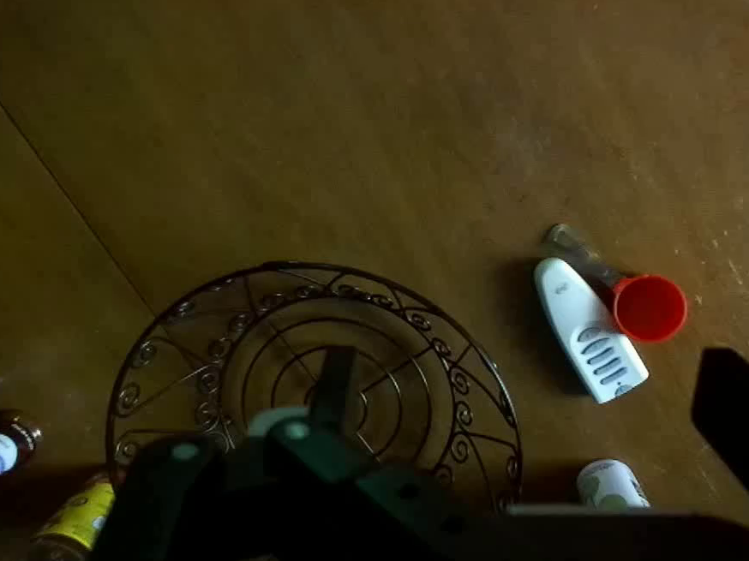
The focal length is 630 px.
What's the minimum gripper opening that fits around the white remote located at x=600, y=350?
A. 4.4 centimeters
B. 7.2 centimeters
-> A. 4.4 centimeters
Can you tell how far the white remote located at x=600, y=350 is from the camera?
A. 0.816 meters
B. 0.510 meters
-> B. 0.510 meters
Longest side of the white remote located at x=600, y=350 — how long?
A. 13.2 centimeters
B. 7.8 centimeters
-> A. 13.2 centimeters
